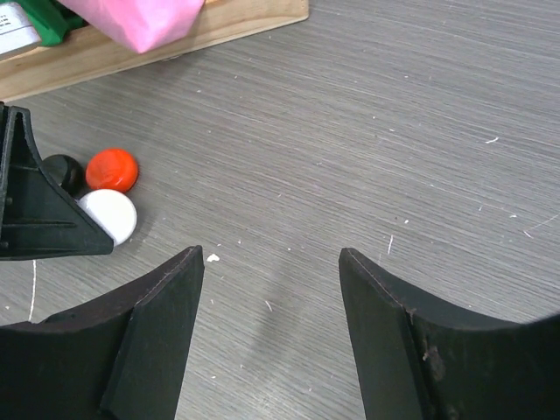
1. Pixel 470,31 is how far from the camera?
350 mm
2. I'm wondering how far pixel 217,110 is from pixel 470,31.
273 mm
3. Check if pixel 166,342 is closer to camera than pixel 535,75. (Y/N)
Y
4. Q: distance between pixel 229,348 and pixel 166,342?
187 mm
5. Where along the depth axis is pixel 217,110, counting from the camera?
356 mm
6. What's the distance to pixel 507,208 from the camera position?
286 mm
